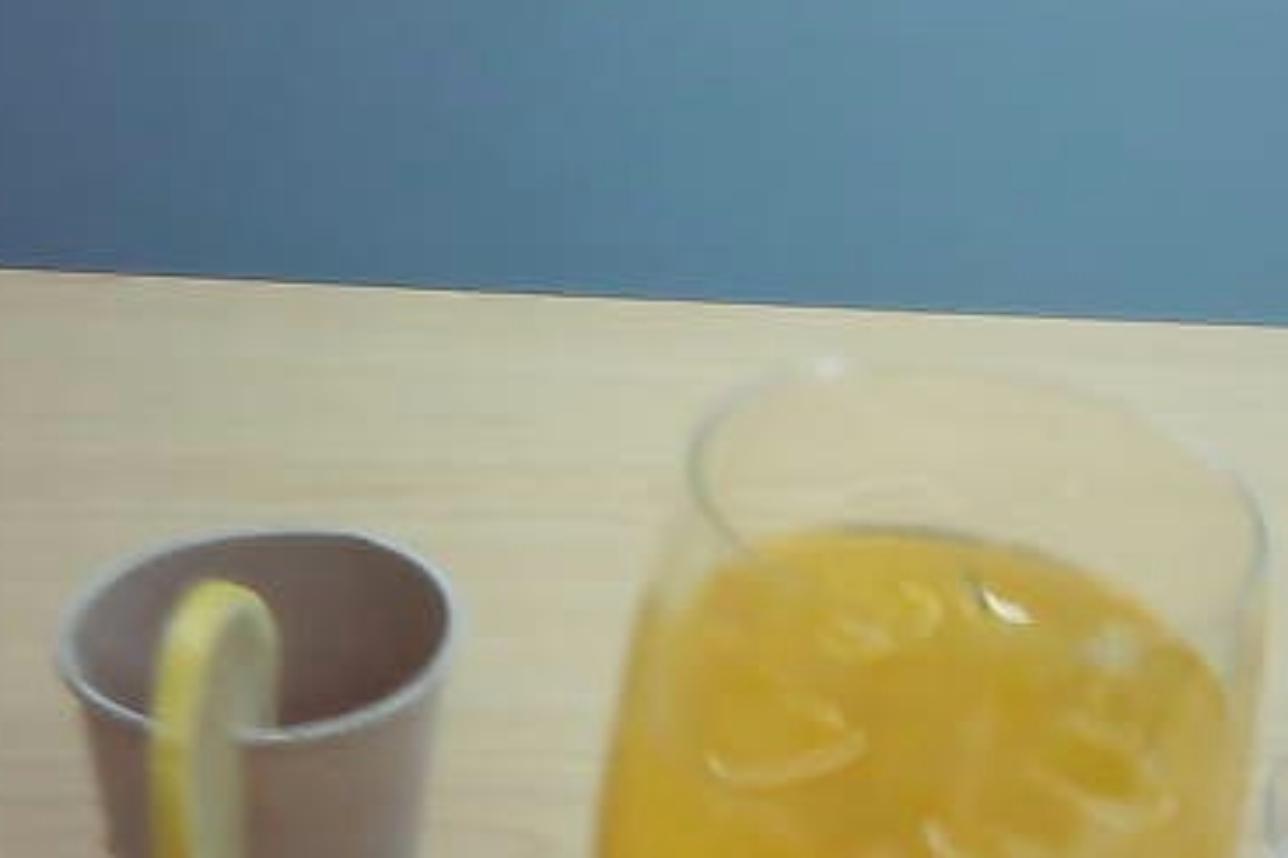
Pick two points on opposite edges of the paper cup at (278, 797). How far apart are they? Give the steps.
Physical size ≈ 6.2 cm
Edge pixels: (93, 768), (421, 820)
Size in pixels = √((421 − 93)² + (820 − 768)²) = 332 px
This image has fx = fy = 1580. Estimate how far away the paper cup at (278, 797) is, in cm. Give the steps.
Distance from the camera = focal length × physical size ÷ size in pixels = 1580 × 6.2 ÷ 332 = 29.5 cm
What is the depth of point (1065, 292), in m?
1.969
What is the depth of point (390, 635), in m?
0.347
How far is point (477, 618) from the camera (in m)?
0.486
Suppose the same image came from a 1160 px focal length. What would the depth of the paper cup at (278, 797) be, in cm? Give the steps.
Distance from the camera = focal length × physical size ÷ size in pixels = 1160 × 6.2 ÷ 332 = 21.7 cm
